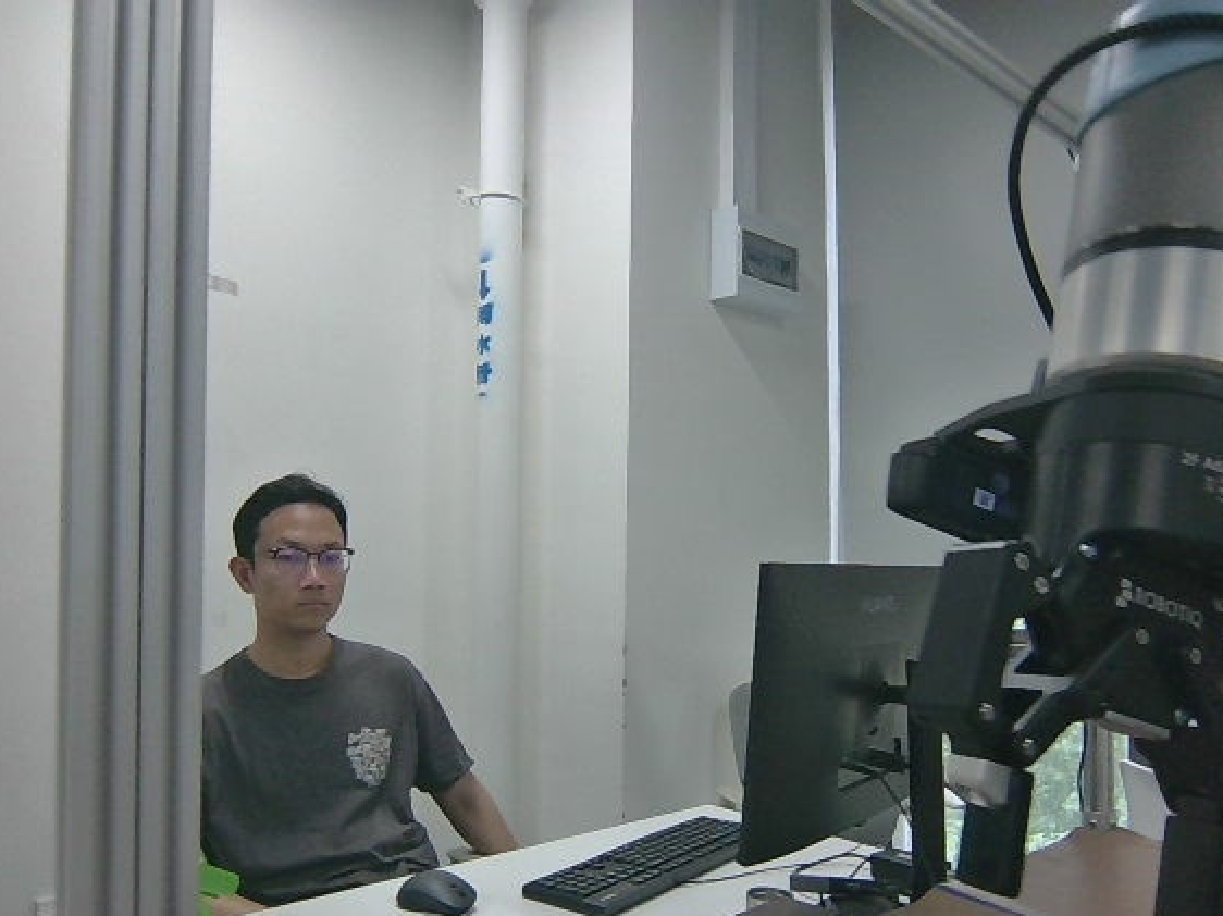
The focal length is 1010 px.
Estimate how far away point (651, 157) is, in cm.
251.9
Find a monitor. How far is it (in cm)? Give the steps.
Position in the image: (836, 640)
Opposite edges: (828, 834), (849, 563)
Size in pixels = √((849 − 828)² + (834 − 563)²) = 272 px
Real size ≈ 31.5 cm
Depth = focal length × real size / size in pixels = 1010 × 31.5 / 272 = 117.0 cm
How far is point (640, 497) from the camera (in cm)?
247.0
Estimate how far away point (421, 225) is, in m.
2.667
